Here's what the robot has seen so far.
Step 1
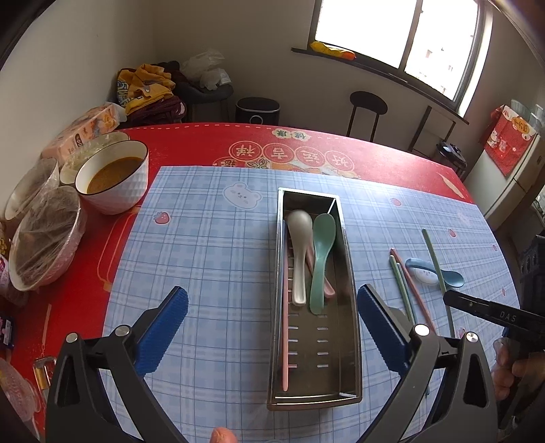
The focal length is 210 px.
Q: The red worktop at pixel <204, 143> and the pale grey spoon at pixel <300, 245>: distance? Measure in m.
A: 0.328
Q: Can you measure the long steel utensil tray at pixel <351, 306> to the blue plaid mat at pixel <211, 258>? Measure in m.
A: 0.184
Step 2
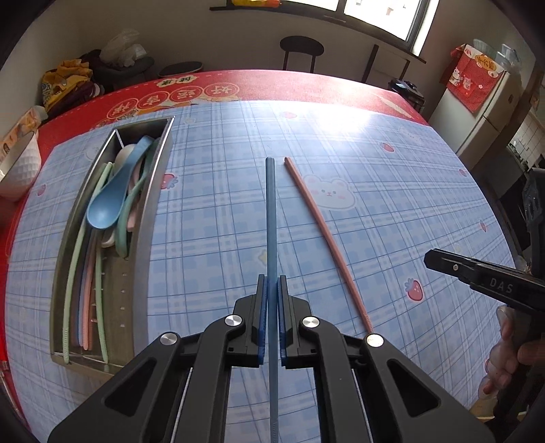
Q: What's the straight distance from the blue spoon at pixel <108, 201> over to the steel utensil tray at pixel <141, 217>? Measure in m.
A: 0.067
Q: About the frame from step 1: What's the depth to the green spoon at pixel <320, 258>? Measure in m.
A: 0.268
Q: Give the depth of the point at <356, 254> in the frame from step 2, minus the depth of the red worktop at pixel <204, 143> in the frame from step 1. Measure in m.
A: -0.241
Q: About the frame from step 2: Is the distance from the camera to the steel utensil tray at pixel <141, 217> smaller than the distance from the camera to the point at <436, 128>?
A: yep
